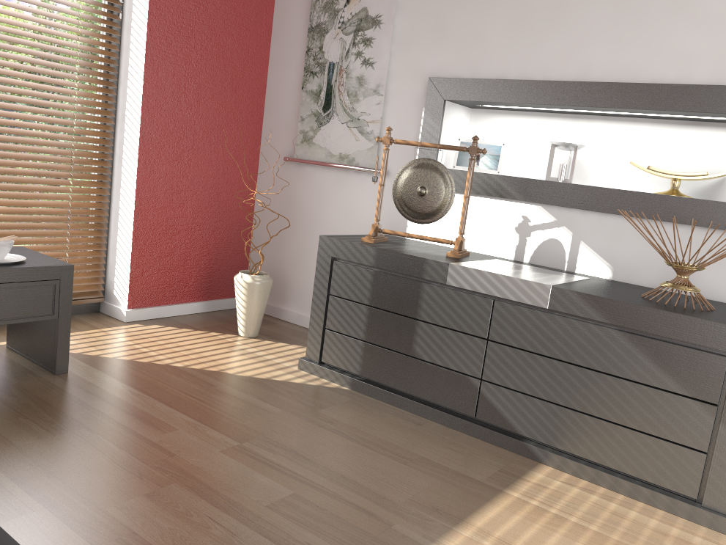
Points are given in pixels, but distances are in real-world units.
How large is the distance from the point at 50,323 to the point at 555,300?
186cm

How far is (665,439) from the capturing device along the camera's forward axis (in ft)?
6.56

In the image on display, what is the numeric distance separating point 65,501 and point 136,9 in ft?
7.78

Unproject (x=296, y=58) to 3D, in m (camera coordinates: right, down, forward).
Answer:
(-0.37, -1.18, 3.58)

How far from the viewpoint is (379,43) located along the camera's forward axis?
3.22 m

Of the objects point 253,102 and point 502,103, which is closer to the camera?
point 502,103

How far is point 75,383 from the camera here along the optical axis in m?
2.41

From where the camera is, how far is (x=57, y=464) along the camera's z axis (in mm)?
1818

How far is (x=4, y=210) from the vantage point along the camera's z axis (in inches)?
114

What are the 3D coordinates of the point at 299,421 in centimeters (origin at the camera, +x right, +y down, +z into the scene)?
(-22, 53, 233)

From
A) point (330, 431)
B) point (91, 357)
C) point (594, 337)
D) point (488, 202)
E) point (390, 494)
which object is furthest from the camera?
point (488, 202)

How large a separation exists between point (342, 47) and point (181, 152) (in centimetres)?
99

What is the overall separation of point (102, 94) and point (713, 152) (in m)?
2.76

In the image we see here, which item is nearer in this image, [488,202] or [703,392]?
[703,392]

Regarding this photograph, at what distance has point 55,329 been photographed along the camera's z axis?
2449mm

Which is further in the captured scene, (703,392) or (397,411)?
(397,411)

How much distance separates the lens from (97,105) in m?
3.13

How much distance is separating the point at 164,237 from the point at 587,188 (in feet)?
6.86

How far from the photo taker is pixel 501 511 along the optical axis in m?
1.87

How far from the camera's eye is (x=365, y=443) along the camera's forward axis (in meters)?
2.21

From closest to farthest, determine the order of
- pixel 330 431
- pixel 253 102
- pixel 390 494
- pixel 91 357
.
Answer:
pixel 390 494 → pixel 330 431 → pixel 91 357 → pixel 253 102

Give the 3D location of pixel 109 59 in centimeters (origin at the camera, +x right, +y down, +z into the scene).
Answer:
(-123, -103, 316)

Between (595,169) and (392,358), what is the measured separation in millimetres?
1246
